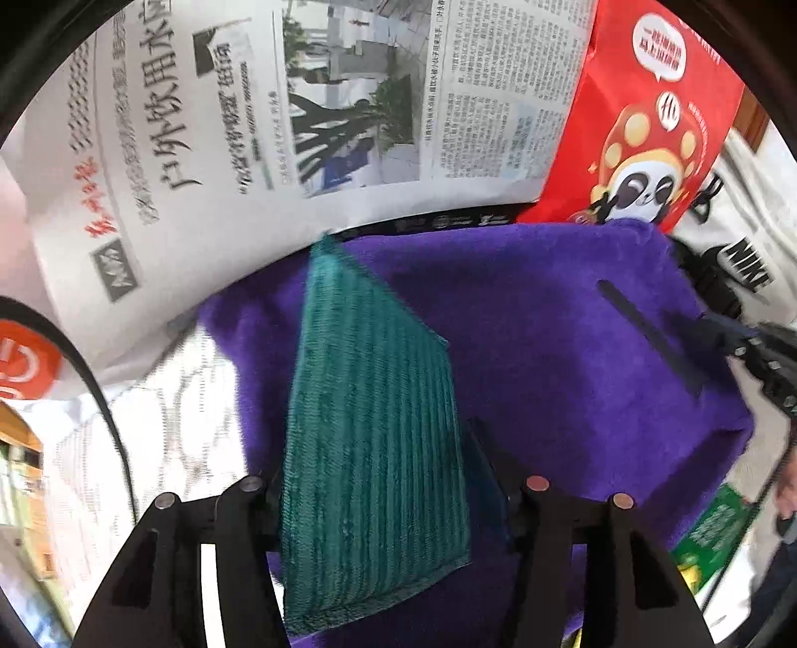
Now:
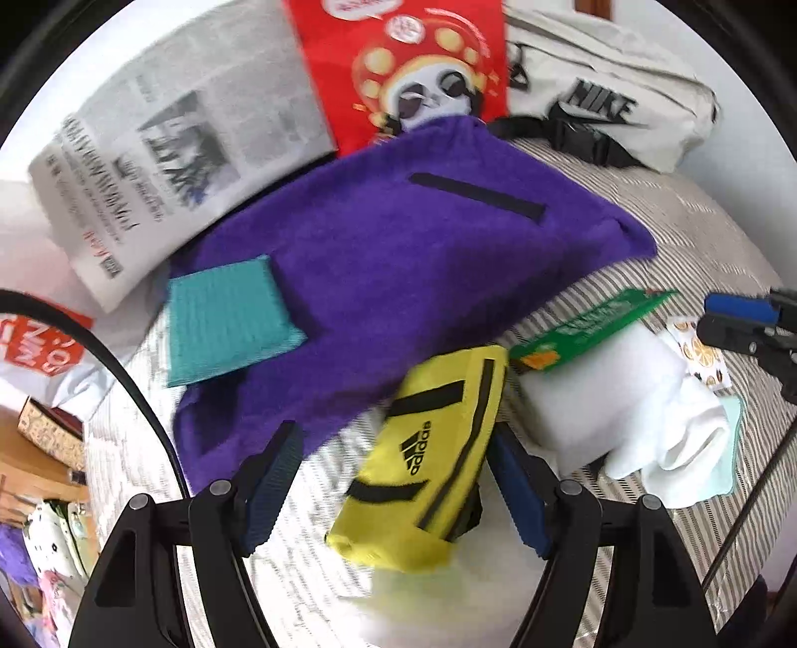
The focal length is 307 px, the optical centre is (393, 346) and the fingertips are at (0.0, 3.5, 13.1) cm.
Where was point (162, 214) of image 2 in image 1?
[250, 179]
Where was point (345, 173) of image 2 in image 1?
[545, 246]
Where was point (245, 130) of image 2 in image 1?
[465, 111]
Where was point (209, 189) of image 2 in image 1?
[357, 172]
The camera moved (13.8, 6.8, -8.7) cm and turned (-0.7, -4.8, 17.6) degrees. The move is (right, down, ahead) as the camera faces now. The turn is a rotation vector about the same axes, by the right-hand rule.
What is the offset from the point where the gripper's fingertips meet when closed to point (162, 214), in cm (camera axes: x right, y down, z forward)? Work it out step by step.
Match in image 1: (250, 179)
Lens distortion: too large to triangulate
Depth ≈ 19.6 cm
Right of the camera ≈ -20.7 cm
Down from the camera ≈ -11.8 cm
From the fingertips = (right, down, depth) − fingertips = (-20.7, -11.8, 19.6) − (0.0, 3.5, 13.1) = (-20.7, -15.3, 6.5) cm
Between the fingers? no
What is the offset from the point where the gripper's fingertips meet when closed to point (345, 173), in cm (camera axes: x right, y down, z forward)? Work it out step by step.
Match in image 1: (545, 246)
Lens distortion: too large to triangulate
Depth ≈ 25.7 cm
Right of the camera ≈ -4.6 cm
Down from the camera ≈ -16.6 cm
From the fingertips = (right, down, depth) − fingertips = (-4.6, -16.6, 25.7) − (0.0, 3.5, 13.1) = (-4.6, -20.1, 12.6) cm
Between the fingers? no
